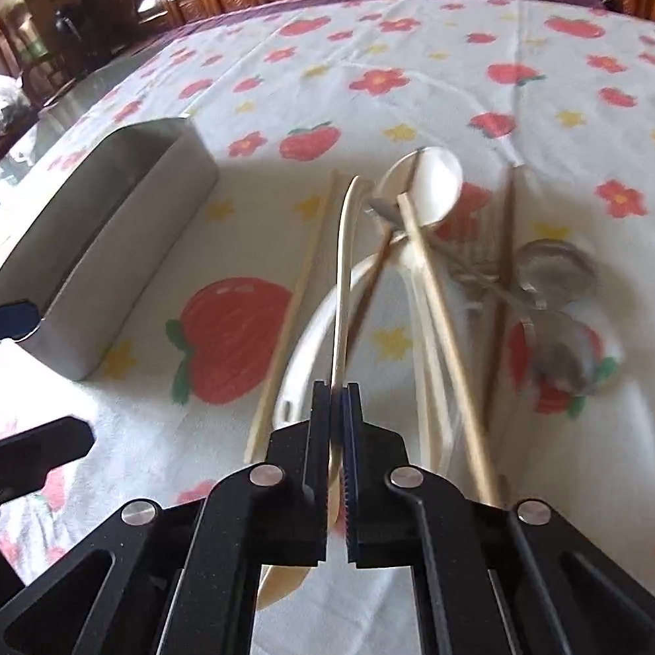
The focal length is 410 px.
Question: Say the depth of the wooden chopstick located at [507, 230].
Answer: approx. 20.9 cm

